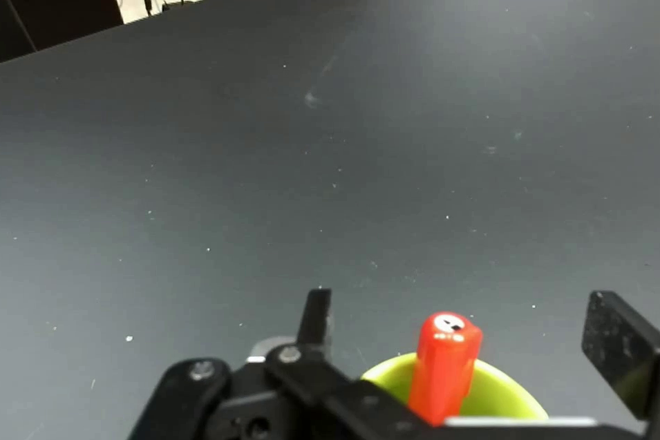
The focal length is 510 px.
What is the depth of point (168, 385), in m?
0.104
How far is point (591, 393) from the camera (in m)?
0.281
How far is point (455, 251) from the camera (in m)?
0.310
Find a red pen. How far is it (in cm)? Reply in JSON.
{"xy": [450, 337], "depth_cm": 15.6}
